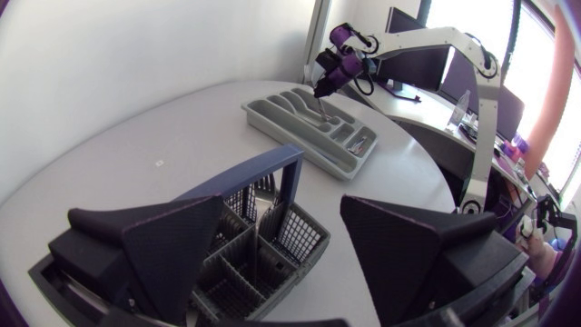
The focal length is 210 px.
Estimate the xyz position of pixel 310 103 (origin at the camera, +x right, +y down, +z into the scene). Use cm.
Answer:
(10.6, -16.5, 73.6)

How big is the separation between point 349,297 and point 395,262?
292 millimetres

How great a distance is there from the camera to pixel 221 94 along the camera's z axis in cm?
73.1

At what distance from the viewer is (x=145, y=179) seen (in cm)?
37.1

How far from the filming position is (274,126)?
0.52 metres

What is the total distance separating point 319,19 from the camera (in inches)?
30.92

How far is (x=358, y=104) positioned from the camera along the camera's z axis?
0.89 meters

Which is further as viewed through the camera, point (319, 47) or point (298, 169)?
point (319, 47)

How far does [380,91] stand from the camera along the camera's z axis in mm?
1176

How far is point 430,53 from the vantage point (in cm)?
102.0

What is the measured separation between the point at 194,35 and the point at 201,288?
732mm

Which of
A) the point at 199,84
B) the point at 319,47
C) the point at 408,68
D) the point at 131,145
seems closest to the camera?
the point at 131,145

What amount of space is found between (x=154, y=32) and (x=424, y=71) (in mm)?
1520

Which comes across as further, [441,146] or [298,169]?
[441,146]

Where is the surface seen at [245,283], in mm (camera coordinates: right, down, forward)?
(-37, 139, 176)

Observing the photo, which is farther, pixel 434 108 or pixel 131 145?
pixel 434 108

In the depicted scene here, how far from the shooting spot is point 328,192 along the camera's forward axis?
0.44 m

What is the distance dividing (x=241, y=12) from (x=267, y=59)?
13.03 inches

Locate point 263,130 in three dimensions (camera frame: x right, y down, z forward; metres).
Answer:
(-0.050, -0.049, 0.564)

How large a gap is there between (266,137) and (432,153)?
2.10m

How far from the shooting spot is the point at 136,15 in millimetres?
388

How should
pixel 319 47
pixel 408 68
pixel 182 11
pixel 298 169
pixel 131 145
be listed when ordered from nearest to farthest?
pixel 298 169 < pixel 131 145 < pixel 182 11 < pixel 319 47 < pixel 408 68

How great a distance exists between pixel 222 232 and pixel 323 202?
228 mm
